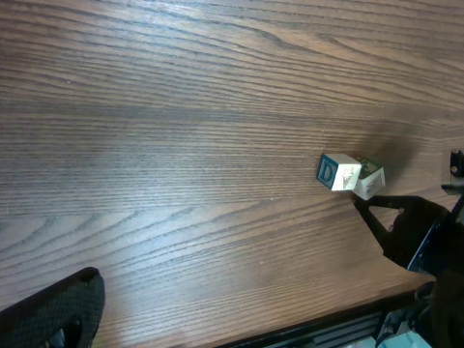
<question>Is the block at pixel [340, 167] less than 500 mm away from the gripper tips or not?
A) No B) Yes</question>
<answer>B</answer>
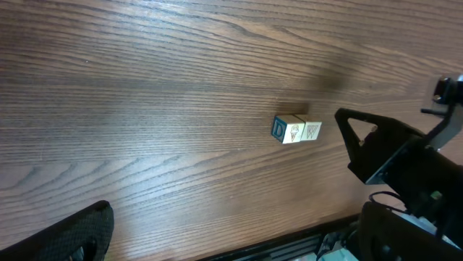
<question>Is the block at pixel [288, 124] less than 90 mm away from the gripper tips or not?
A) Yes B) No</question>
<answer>B</answer>
